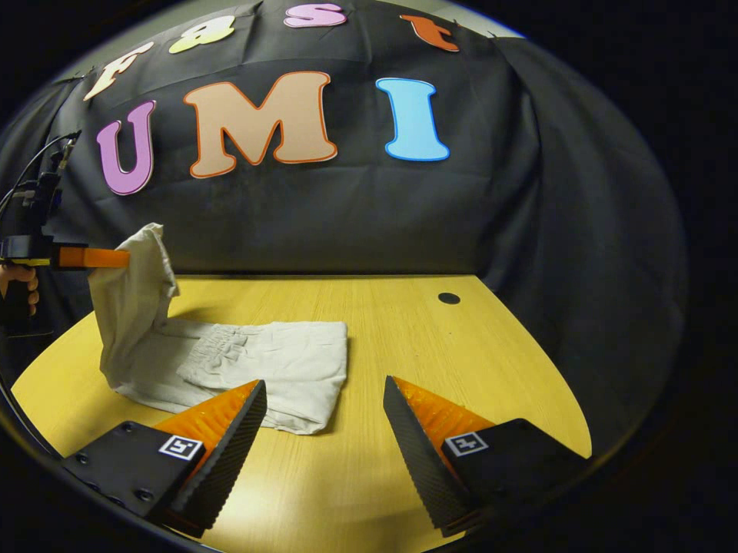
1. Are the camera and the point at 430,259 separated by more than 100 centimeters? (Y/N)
N
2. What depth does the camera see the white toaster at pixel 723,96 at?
not visible
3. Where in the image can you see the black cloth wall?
307,215
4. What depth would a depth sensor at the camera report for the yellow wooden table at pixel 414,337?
~45 centimeters
